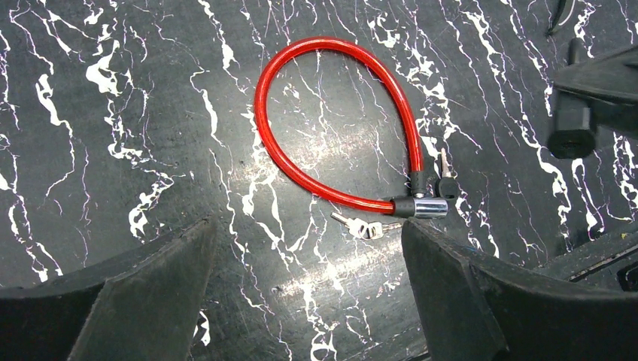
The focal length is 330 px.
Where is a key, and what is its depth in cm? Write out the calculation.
Pixel: (355, 225)
Opposite edges: (331, 214), (366, 232)
Apparent span = √((366 - 331)² + (232 - 214)²) = 39 px
Real span ≈ 4.2 cm
Depth = focal length × real span / apparent span = 330 × 4.2 / 39 = 35.5 cm
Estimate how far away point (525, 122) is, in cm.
41.0
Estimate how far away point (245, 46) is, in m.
0.354
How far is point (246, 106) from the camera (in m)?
0.346
